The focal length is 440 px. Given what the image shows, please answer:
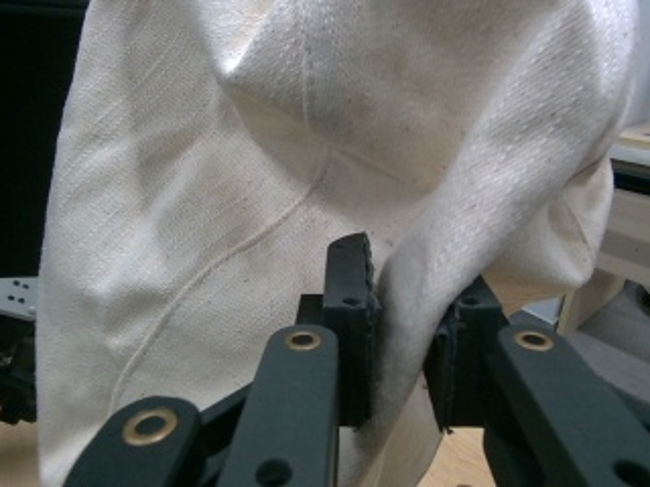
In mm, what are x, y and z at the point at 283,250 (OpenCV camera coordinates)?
(-13, 2, 142)

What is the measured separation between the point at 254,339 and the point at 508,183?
0.294 feet

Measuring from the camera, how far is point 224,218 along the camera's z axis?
14.7cm

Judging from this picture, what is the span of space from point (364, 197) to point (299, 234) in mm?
24

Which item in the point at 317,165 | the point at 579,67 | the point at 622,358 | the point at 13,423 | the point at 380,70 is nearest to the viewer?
the point at 579,67

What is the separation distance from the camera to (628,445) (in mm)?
49

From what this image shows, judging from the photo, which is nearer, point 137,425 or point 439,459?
point 137,425

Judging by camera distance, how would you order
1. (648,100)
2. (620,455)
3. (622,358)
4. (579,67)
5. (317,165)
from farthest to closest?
(622,358), (648,100), (317,165), (579,67), (620,455)

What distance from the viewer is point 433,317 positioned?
0.086 meters

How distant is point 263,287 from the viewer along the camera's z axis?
0.462 feet

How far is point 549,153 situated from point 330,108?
0.189ft

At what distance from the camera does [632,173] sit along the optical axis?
107.7 centimetres

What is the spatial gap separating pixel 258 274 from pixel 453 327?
0.076 meters

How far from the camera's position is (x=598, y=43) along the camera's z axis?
3.18 inches

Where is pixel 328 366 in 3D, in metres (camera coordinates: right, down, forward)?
(0.001, 0.019, 0.067)

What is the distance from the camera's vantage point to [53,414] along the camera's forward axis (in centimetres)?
16.9

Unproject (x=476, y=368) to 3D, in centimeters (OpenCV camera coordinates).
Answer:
(2.8, 2.3, 8.1)

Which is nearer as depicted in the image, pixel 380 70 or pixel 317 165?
pixel 380 70

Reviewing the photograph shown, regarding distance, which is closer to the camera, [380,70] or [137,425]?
[137,425]

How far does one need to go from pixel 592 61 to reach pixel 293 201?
8.9cm

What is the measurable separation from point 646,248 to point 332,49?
1.362 m

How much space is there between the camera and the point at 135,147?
0.160 m

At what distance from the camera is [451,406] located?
0.081 meters
